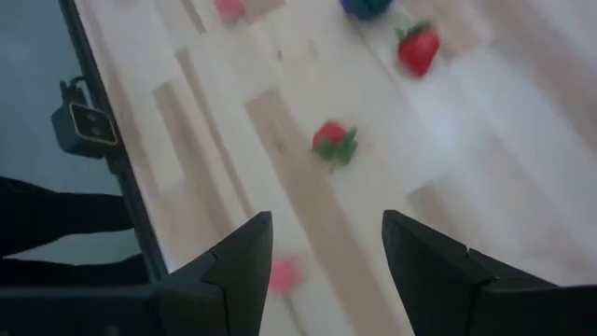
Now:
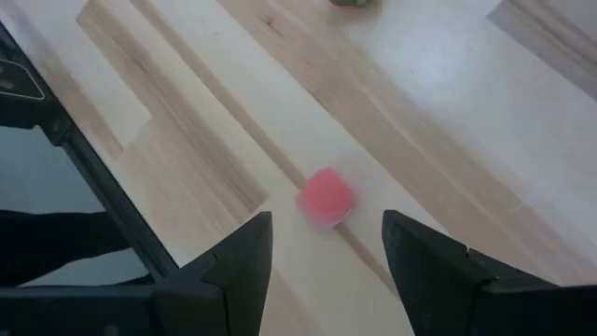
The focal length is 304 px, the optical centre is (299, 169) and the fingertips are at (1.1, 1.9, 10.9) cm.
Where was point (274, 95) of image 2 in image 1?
[268, 193]
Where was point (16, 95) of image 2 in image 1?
[99, 140]
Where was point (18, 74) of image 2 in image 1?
[104, 122]
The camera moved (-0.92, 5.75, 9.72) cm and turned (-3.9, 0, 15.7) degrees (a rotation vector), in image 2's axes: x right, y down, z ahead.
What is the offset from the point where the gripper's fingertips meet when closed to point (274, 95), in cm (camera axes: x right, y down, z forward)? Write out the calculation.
In image 1: (268, 193)
Lens distortion: small
Corrected for the turn = (268, 193) rotated by (3.9, 0, -15.7) degrees = (273, 180)
Parallax in y = 180 − 95 = 85 px
Pixels from centre = 180 − 169 = 11 px
Depth = (focal length × move down − pixels from centre × move ahead) ÷ parallax = (304 × 5.75 − 11 × 9.72) ÷ 85 = (1748 − 106.92) ÷ 85 = 1641.08 ÷ 85 = 19.3 cm
Right of the camera = (x − centre x) × depth ÷ focal length = (274 − 299) × 19.3 ÷ 304 = -1.6 cm
Down from the camera = (y − centre y) × depth ÷ focal length = (95 − 169) × 19.3 ÷ 304 = -4.7 cm
Offset = (right, down, depth) − fingertips = (-1.6, -4.7, 19.3) − (1.1, 1.9, 10.9) = (-2.7, -6.6, 8.4) cm
Between the fingers? no
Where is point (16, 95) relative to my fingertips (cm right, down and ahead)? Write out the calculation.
In image 1: (99, 140)
Lens distortion: small
Corrected for the turn = (99, 140) rotated by (3.9, 0, -15.7) degrees = (95, 175)
Parallax in y = 175 − 95 = 80 px
Pixels from centre = 175 − 169 = 6 px
Depth = (focal length × move down − pixels from centre × move ahead) ÷ parallax = (304 × 5.75 − 6 × 9.72) ÷ 80 = (1748 − 58.32) ÷ 80 = 1689.68 ÷ 80 = 21.1 cm
Right of the camera ≈ -19.9 cm
Down from the camera ≈ -5.2 cm
Offset = (right, down, depth) − fingertips = (-19.9, -5.2, 21.1) − (1.1, 1.9, 10.9) = (-21.0, -7.1, 10.2) cm
Between the fingers? no
